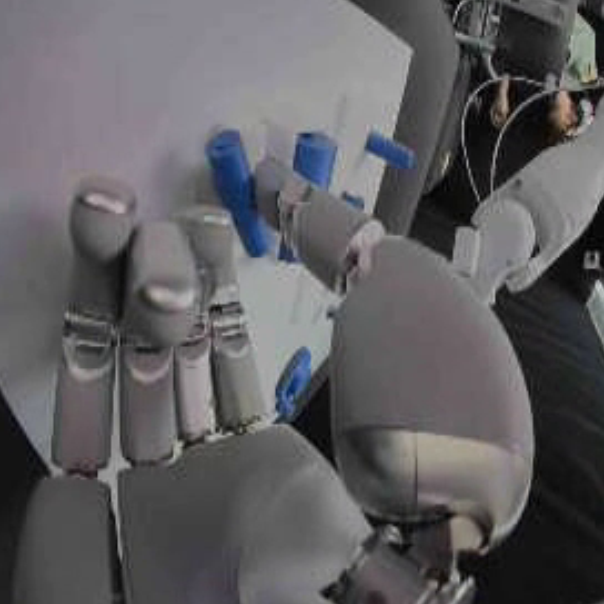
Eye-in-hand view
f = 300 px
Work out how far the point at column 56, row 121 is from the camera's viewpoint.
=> 63 mm.
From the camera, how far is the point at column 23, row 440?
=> 94 mm.
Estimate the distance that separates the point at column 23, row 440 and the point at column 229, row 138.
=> 148 mm.
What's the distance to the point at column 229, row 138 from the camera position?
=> 114 mm.
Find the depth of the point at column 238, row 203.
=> 127 mm.
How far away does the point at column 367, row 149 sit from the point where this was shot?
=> 242 mm.
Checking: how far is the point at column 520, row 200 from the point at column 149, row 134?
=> 451 mm.
